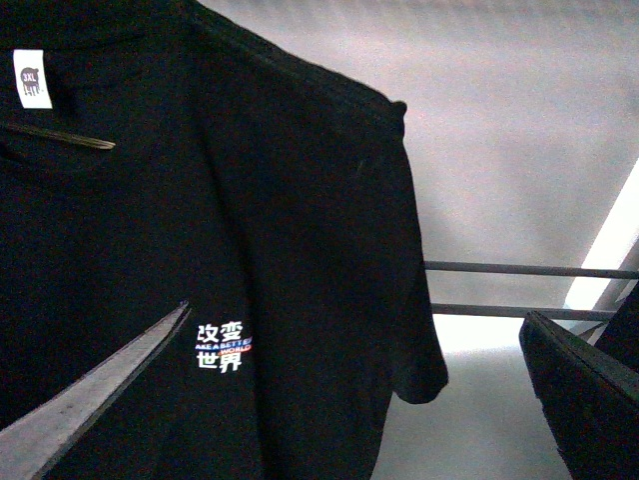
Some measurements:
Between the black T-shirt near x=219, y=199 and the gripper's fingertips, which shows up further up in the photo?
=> the black T-shirt near x=219, y=199
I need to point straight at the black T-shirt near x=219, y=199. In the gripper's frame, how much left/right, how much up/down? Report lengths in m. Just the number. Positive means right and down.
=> -0.068, 0.026
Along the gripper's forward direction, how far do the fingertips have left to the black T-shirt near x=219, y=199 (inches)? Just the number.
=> 5.3
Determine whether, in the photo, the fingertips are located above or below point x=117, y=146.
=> below
